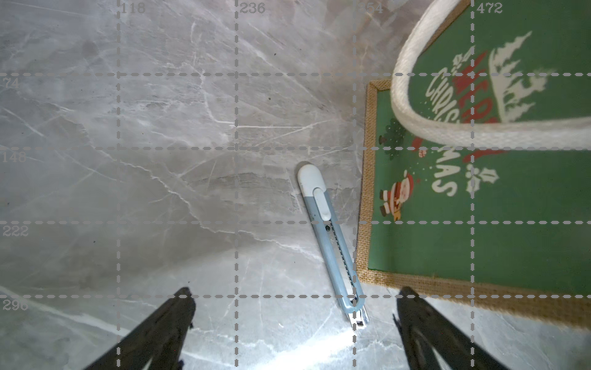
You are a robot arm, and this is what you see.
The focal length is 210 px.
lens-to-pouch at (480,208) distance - 13.5 cm.
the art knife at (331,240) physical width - 2.9 cm.
